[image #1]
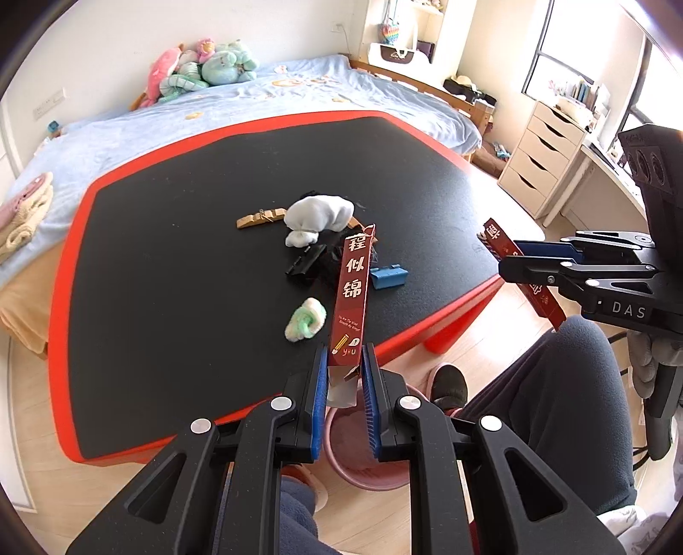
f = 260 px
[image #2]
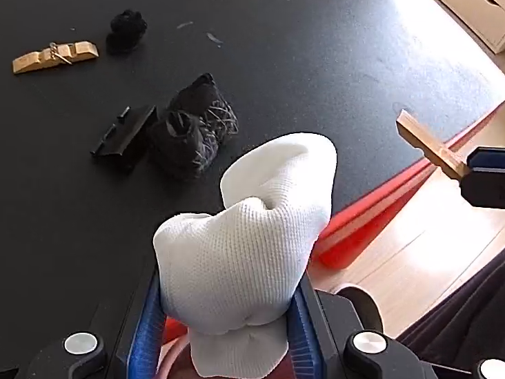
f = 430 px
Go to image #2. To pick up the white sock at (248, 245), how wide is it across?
The physical width of the white sock at (248, 245) comes out to 3.6 cm.
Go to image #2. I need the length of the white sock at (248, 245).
The maximum extent of the white sock at (248, 245) is roughly 6.7 cm.
